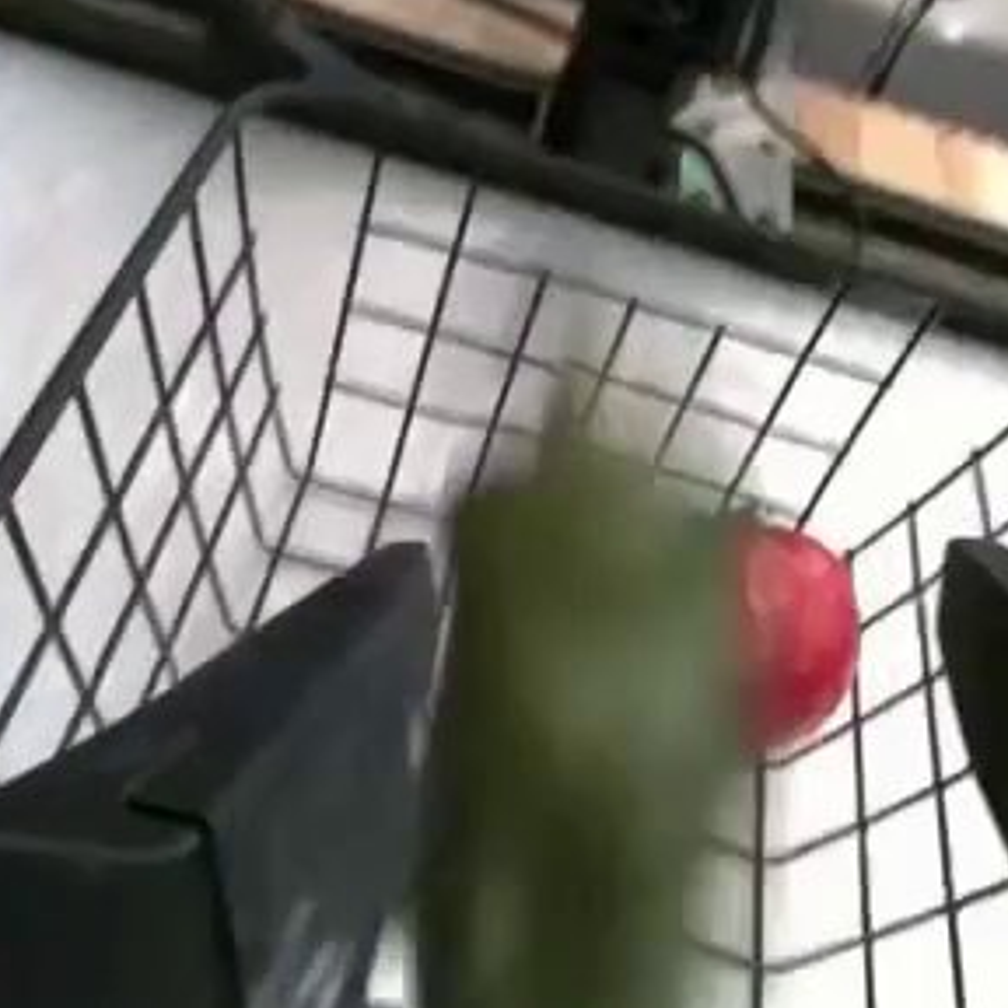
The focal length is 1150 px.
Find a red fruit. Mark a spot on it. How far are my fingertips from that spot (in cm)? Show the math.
Where the fingertips would meet: pixel (686, 597), depth ≈ 10.9 cm
Red fruit: pixel (785, 635), depth ≈ 29.4 cm
Ahead = object depth - fingertip depth = 29.4 - 10.9 = 18.5 cm
Right of the fingertips ≈ 4.3 cm
Down from the fingertips ≈ 4.1 cm
Distance = √(ahead² + right² + down²) = √(18.5² + 4.3² + 4.1²) = 19.4 cm
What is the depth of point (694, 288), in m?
0.48
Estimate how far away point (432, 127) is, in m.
0.47
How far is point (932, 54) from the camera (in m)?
2.77
